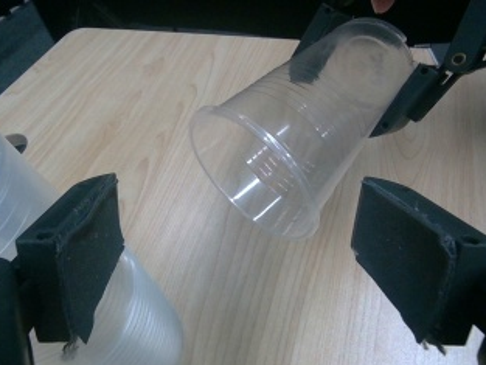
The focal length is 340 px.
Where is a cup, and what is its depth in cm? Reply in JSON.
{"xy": [275, 142], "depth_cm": 11.2}
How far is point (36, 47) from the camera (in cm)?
180.9
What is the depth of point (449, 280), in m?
0.066
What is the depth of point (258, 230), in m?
0.259
